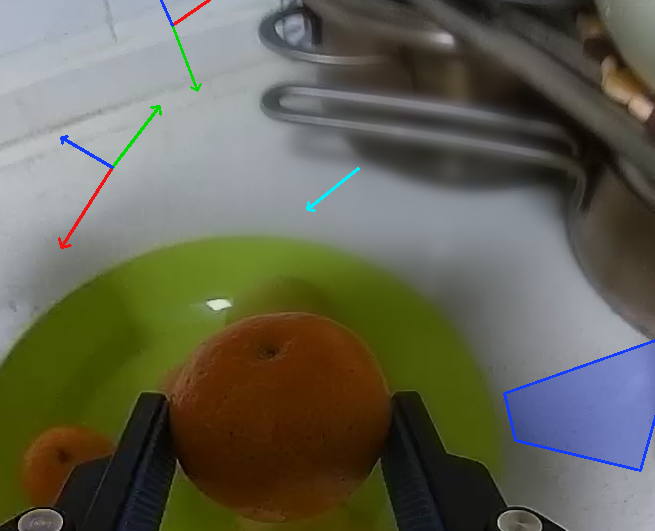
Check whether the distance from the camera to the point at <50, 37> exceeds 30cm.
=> Yes
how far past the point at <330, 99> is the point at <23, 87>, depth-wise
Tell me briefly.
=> 7.6cm more distance.
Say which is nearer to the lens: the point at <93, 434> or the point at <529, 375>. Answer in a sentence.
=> That's the point at <93, 434>.
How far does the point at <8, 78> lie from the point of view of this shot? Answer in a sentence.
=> Its depth is about 37.0cm.
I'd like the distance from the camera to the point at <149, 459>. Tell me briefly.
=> Approximately 9.5cm.
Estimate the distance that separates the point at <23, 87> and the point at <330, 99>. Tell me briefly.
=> 22.7cm or so.
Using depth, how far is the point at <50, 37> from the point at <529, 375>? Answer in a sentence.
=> I get 36.8cm.
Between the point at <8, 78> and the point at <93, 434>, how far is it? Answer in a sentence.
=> I'd say 28.2cm.
